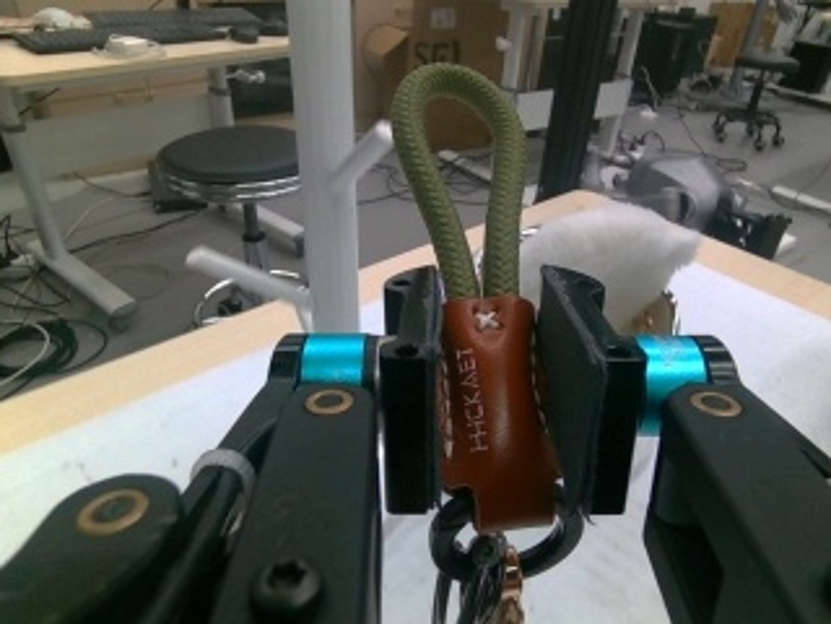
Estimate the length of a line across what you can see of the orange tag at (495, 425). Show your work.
Physical size ≈ 3.9 cm
Opposite edges: (487, 300), (503, 528)
Size in pixels = √((503 − 487)² + (528 − 300)²) = 229 px
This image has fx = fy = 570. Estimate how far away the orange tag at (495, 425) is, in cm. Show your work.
Depth = focal length × physical size ÷ size in pixels = 570 × 3.9 ÷ 229 = 9.7 cm
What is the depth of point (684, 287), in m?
0.541
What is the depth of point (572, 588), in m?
0.278
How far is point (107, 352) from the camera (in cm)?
134.3
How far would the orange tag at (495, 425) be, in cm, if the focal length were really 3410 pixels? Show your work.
Depth = focal length × physical size ÷ size in pixels = 3410 × 3.9 ÷ 229 = 58.1 cm
